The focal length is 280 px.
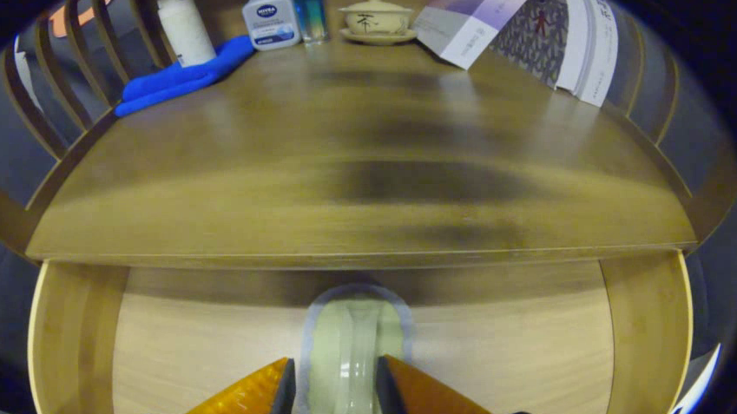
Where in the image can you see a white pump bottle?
(185, 21)

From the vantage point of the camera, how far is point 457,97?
0.17m

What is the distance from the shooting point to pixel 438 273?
0.657 ft

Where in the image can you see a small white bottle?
(270, 18)

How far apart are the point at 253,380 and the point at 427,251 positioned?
0.10 meters

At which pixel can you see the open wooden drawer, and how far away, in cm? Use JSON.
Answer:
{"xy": [519, 342], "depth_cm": 16.2}

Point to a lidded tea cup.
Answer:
[377,18]

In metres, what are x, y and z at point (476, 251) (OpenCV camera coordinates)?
(0.037, 0.016, 0.089)

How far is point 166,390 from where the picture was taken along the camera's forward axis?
0.407 ft

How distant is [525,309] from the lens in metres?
0.18

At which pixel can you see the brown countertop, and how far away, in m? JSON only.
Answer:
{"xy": [345, 168], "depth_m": 0.115}

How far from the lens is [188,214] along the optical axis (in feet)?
0.33

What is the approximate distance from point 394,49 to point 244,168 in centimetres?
24.1

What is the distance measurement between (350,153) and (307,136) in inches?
1.06

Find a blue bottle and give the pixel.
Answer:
(308, 3)

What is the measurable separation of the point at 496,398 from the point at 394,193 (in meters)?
0.18

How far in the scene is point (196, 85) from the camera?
0.20 meters

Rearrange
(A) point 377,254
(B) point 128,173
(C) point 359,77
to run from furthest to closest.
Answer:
(C) point 359,77 > (B) point 128,173 > (A) point 377,254

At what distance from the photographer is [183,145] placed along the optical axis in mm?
138

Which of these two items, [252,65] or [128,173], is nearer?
[128,173]

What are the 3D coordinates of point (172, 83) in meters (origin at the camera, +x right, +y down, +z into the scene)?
(-0.184, -0.155, 0.200)

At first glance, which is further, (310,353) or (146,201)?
(310,353)

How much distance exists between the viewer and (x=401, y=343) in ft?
0.52
